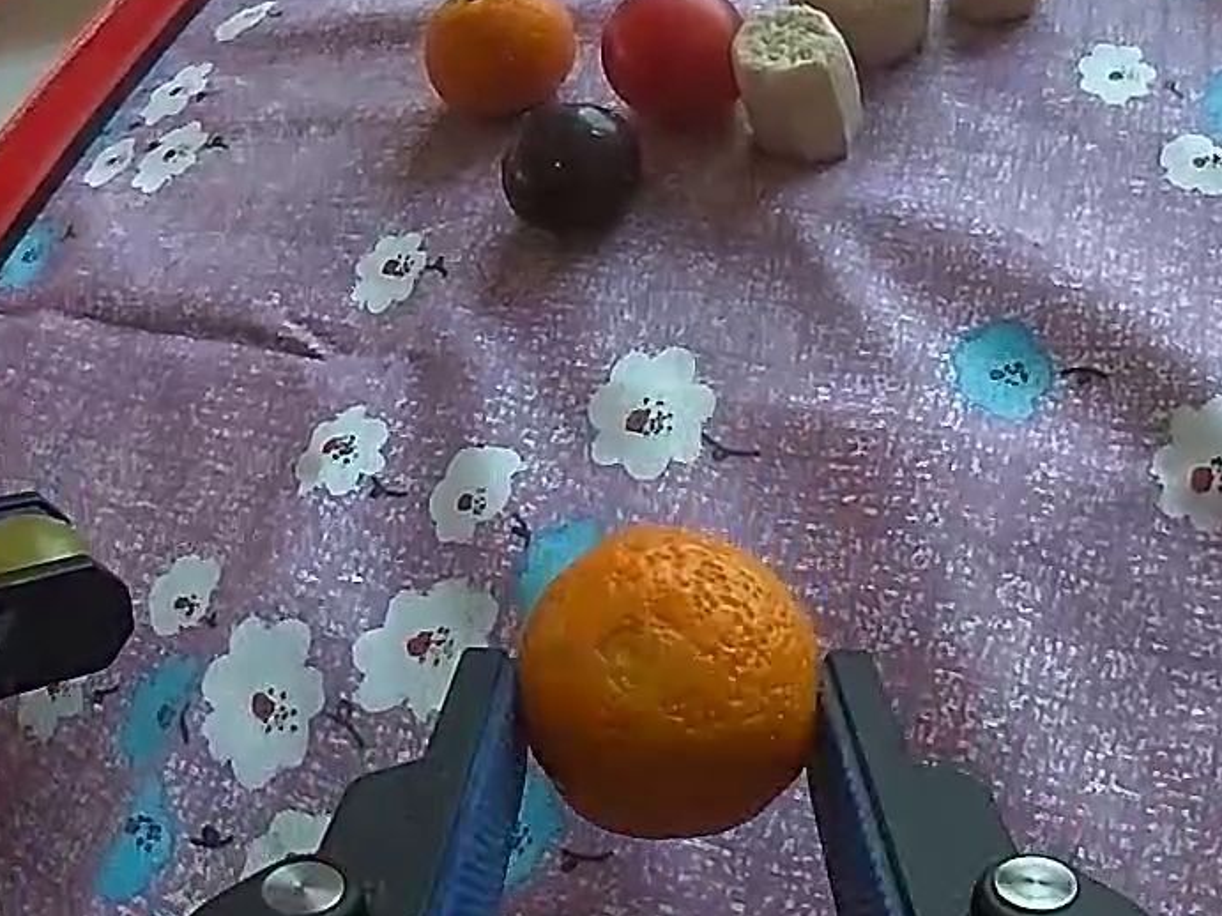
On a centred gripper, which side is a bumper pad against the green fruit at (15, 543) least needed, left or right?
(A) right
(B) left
A
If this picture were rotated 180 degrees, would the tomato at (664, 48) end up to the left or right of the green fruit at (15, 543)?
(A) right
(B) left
B
